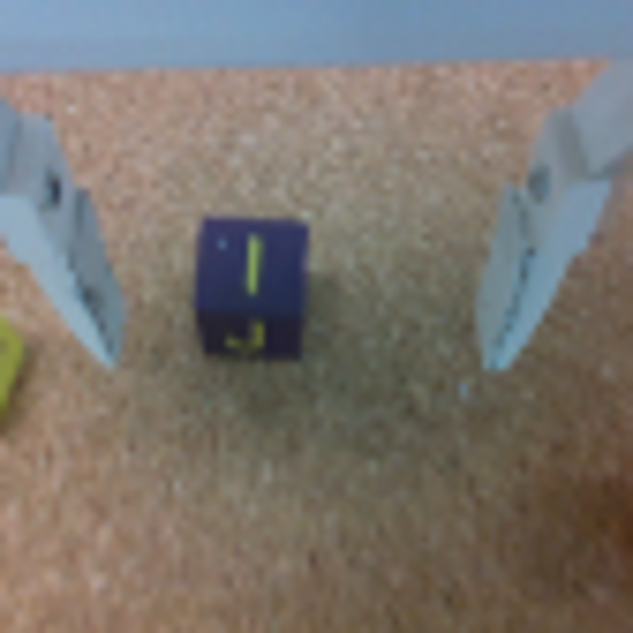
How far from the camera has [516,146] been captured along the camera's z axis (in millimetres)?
321

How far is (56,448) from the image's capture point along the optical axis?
259mm

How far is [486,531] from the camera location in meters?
0.256

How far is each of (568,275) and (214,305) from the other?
0.445ft

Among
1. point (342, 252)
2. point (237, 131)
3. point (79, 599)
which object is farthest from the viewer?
point (237, 131)

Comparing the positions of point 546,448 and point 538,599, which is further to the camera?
point 546,448

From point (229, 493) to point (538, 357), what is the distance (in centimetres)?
11.8

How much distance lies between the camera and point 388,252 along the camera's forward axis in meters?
0.297

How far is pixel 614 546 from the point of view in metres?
0.256

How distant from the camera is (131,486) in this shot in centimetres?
25.5

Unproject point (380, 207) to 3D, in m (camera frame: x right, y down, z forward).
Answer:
(0.022, -0.043, 0.306)

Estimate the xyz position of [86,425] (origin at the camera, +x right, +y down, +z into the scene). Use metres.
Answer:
(-0.078, 0.036, 0.263)

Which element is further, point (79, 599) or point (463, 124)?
point (463, 124)

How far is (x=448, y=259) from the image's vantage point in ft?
0.976

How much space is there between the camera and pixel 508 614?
0.246m

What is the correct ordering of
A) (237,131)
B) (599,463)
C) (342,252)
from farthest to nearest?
(237,131)
(342,252)
(599,463)

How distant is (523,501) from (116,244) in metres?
0.169

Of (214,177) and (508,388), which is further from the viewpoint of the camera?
(214,177)

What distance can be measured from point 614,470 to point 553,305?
62 mm

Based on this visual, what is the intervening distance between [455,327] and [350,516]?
78 millimetres

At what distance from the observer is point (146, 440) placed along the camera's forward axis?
0.859ft

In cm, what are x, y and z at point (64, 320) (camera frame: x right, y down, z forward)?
(-9.1, 0.1, 27.9)

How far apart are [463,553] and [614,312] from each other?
0.106m
